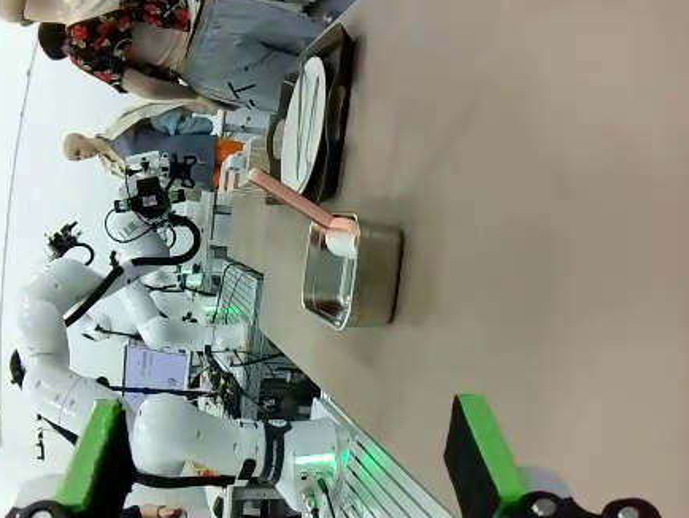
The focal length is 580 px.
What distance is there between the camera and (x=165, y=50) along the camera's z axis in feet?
4.903

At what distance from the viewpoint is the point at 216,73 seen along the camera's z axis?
1.620 metres

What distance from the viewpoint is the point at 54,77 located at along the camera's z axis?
4.431 meters

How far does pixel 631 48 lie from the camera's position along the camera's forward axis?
325mm

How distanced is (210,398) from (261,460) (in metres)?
1.693

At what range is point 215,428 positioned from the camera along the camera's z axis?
3.275 feet

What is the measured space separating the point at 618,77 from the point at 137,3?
1.449 meters

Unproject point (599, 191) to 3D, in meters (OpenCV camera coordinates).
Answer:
(0.168, -0.044, 0.353)

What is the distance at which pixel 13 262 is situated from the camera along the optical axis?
445.9 centimetres

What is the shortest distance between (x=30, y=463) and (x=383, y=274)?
5.193 metres

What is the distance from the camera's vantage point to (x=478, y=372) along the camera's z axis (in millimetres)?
461

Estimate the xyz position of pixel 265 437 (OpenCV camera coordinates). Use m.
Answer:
(-0.145, 0.337, 1.043)

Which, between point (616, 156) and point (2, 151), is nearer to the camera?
point (616, 156)

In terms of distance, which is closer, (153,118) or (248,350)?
(248,350)

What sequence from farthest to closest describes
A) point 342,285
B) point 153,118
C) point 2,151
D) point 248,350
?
point 2,151, point 153,118, point 248,350, point 342,285

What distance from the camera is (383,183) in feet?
2.244

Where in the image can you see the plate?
(311,126)

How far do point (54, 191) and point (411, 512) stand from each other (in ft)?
15.339
